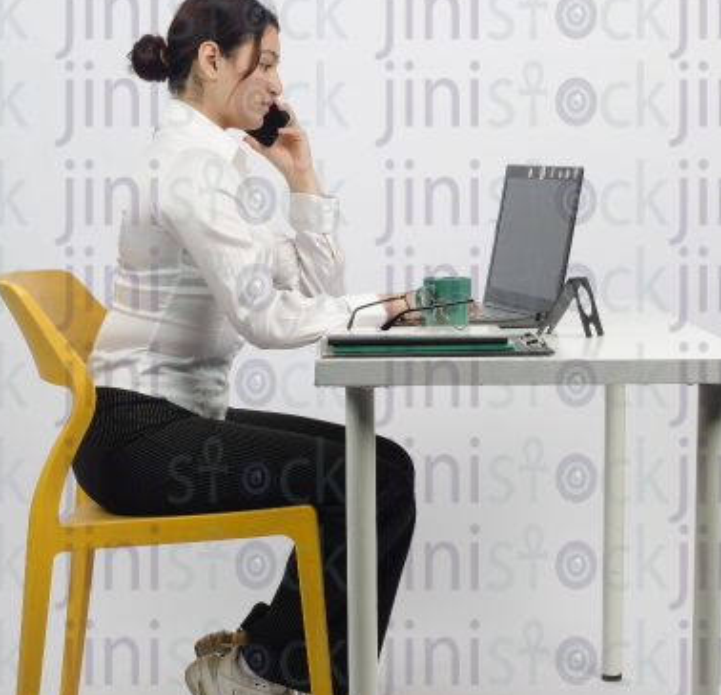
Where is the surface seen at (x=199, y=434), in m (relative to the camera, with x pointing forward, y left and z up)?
(2.21, 0.24, -0.13)

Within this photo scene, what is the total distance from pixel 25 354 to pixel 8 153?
0.49 metres

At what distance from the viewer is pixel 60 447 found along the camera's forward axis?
84.0 inches

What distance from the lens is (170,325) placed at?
7.54 feet

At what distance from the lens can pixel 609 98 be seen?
3616 mm

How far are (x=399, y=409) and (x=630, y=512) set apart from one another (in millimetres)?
610

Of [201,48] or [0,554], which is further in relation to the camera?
[0,554]

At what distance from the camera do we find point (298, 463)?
2.21 meters

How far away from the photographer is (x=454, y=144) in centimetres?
359

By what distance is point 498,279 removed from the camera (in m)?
2.58

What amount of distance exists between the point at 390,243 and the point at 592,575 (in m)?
0.93

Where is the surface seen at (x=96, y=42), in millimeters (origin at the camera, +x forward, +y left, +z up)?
(3557, 642, 739)

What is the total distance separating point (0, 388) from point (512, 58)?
1492mm

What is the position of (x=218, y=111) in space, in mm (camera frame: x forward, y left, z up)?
(2390, 232, 385)

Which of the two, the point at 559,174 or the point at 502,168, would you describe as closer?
the point at 559,174

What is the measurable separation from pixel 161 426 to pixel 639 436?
5.65ft

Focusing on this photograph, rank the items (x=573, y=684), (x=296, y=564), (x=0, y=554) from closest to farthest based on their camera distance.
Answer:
(x=296, y=564)
(x=573, y=684)
(x=0, y=554)

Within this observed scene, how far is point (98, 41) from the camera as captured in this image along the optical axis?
3559mm

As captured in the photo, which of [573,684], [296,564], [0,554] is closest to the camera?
[296,564]

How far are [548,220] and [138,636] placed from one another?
1.31 m

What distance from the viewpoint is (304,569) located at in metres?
2.18

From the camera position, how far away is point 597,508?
3.52 m
